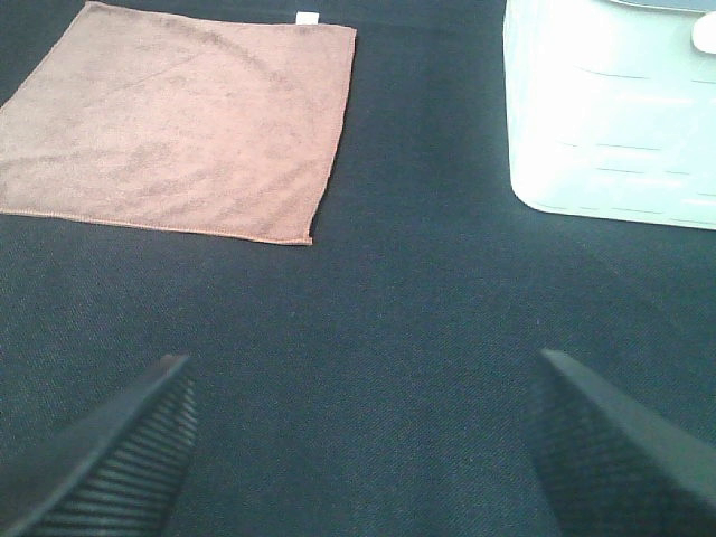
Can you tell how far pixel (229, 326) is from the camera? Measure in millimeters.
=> 407 millimeters.
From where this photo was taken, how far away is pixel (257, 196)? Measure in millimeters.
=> 489 millimeters.
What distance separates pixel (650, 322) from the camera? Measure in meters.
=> 0.417 meters.
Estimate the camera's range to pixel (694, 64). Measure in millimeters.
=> 351 millimeters.
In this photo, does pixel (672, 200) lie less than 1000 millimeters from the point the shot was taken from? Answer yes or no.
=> Yes.
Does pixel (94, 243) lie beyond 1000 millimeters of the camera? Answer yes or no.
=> No.
